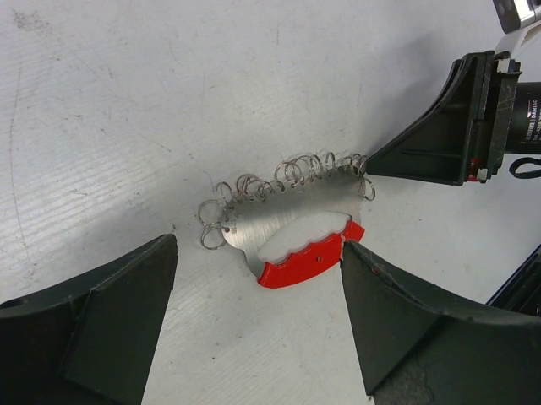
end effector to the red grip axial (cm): 7
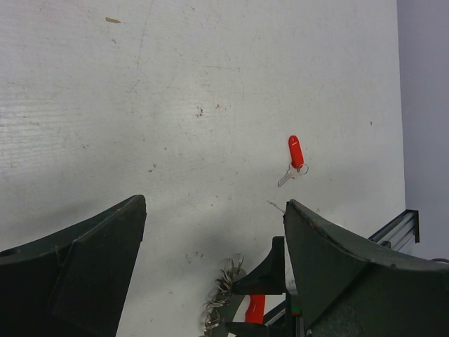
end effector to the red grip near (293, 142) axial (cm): 20
